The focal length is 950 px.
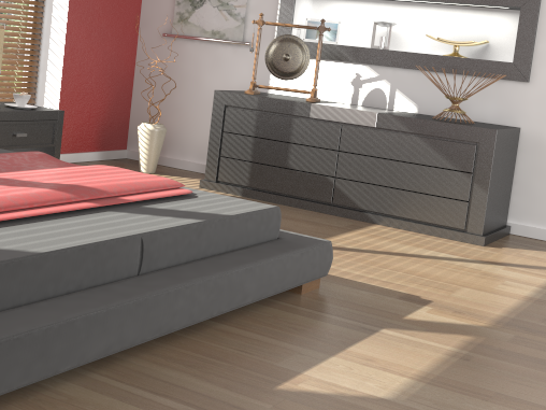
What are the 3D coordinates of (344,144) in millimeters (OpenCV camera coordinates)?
(397, -340, 5401)

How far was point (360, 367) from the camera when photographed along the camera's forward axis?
9.43 ft

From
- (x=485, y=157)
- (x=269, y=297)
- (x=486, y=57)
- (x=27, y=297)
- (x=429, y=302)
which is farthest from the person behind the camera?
(x=486, y=57)

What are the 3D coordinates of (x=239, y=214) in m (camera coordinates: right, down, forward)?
(-0.12, 0.03, 3.35)

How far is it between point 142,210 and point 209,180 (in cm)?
264

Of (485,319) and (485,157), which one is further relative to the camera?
(485,157)

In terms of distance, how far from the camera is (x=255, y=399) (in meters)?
2.50

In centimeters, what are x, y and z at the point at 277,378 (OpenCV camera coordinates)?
(1, 47, 268)

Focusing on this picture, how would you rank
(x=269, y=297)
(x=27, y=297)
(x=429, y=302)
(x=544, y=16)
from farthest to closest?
1. (x=544, y=16)
2. (x=429, y=302)
3. (x=269, y=297)
4. (x=27, y=297)

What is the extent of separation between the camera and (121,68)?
6.54m

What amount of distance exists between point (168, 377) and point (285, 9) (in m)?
3.93

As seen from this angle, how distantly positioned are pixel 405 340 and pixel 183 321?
803 millimetres

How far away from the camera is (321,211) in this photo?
18.0 ft

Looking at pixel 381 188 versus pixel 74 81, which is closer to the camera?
pixel 381 188

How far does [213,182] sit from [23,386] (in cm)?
362

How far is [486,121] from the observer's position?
5.60 metres

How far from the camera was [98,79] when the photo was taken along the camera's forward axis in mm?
6328

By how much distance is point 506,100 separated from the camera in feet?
18.2

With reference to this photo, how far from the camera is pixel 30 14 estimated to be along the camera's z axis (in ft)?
19.2

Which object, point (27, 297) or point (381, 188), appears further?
point (381, 188)

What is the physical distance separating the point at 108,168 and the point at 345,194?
2.02 m

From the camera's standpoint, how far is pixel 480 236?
5090 millimetres

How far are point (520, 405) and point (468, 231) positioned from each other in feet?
8.01
